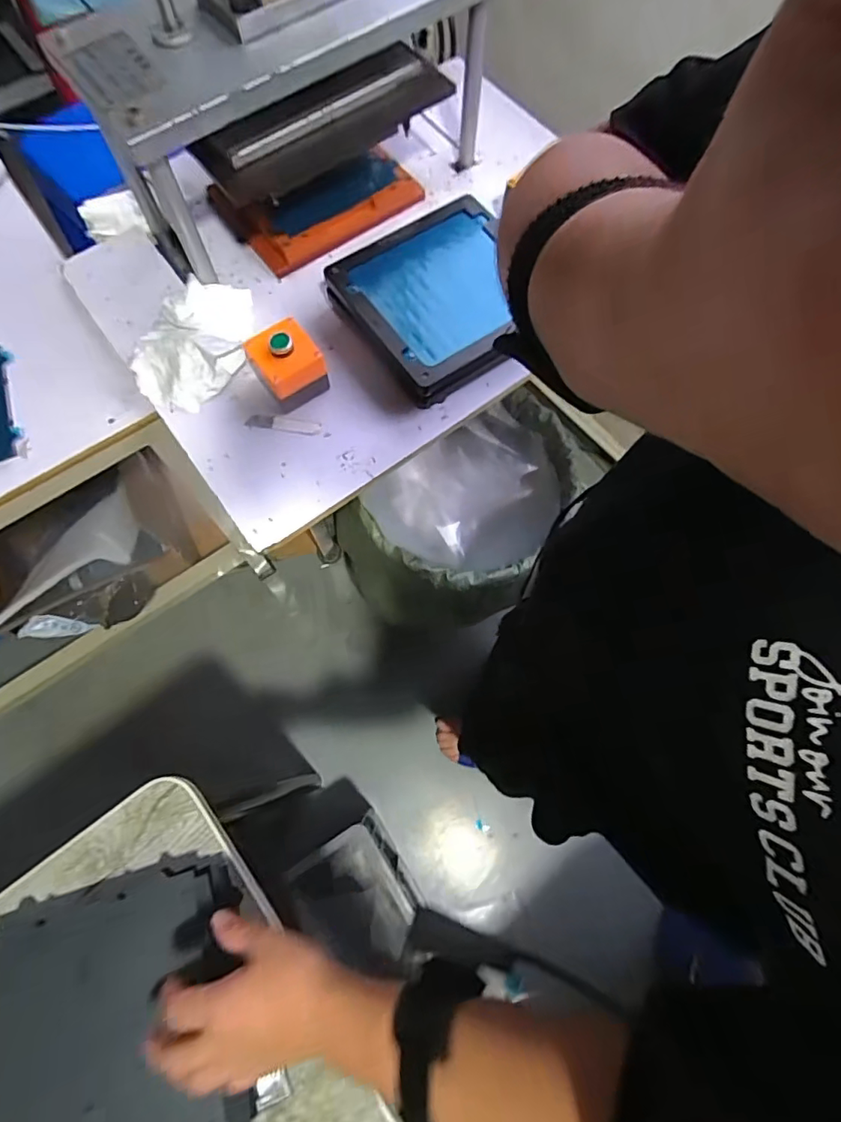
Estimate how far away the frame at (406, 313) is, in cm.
69.6
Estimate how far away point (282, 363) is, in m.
0.62
